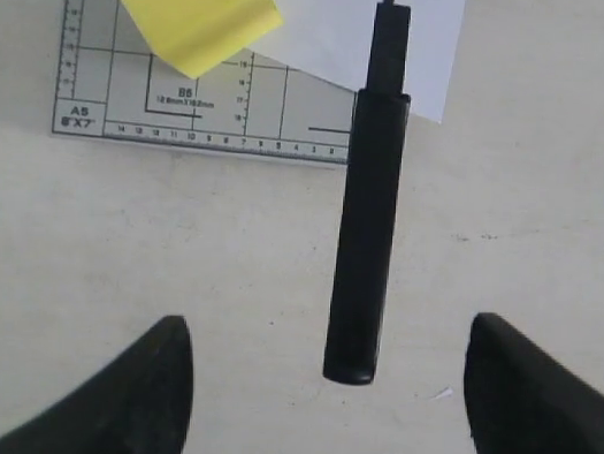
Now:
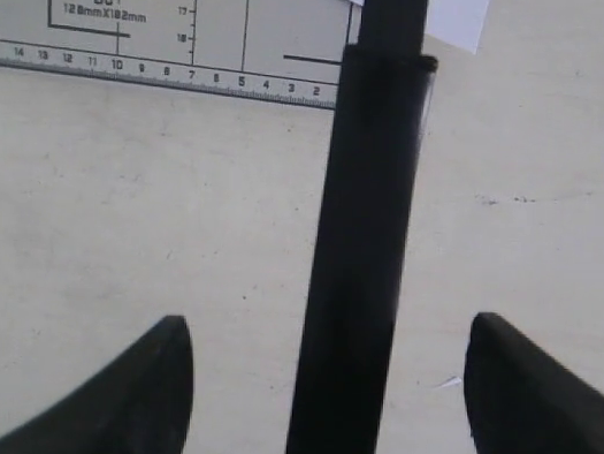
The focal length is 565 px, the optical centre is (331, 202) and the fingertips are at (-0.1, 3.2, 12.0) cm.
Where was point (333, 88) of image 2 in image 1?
[343, 149]
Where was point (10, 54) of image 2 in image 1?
[115, 130]
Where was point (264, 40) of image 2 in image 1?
[295, 118]
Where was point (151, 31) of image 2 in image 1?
[216, 114]
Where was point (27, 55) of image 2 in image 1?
[127, 131]
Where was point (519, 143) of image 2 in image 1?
[480, 193]
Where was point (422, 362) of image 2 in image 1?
[419, 376]
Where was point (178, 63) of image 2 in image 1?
[235, 135]
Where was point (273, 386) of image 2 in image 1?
[294, 403]
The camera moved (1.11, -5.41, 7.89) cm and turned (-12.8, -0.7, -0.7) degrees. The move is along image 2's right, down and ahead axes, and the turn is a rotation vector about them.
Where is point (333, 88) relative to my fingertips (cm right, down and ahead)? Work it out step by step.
In image 1: (343, 149)
Lens distortion: small
Without the rotation = (343, 149) rotated by (12.8, 0.7, 0.7) degrees = (352, 17)
Shift in y = 17 − 88 = -71 px
Pixels from centre = 17 − 202 = -185 px
Depth = (focal length × move down − pixels from centre × move ahead) / shift = (565 × (-5.41) − (-185) × 7.89) / (-71) = (-3056.65 − (-1459.65)) / (-71) = -1597 / (-71) = 22.5 cm
Right of the camera = (x − centre x) × depth / focal length = (333 − 331) × 22.5 / 565 = 0.1 cm
Down from the camera = (y − centre y) × depth / focal length = (88 − 202) × 22.5 / 565 = -4.5 cm
Offset = (right, down, depth) − fingertips = (0.1, -4.5, 22.5) − (-0.1, 3.2, 12.0) = (0.2, -7.7, 10.5) cm
Is that point where the fingertips would close? no
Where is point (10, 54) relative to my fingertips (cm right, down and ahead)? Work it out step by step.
In image 1: (115, 130)
Lens distortion: small
Without the rotation = (115, 130) rotated by (12.8, 0.7, 0.7) degrees = (113, -6)
Shift in x = 113 − 10 = 103 px
Pixels from centre = 113 − 331 = -218 px
Depth = (focal length × move right − pixels from centre × move ahead) / shift = (565 × 1.11 − (-218) × 7.89) / 103 = (627.15 − (-1720.02)) / 103 = 2347.17 / 103 = 22.8 cm
Right of the camera ≈ -12.8 cm
Down from the camera ≈ -5.9 cm
Offset = (right, down, depth) − fingertips = (-12.8, -5.9, 22.8) − (-0.1, 3.2, 12.0) = (-12.7, -9.1, 10.8) cm
Is that point where the fingertips would close? no
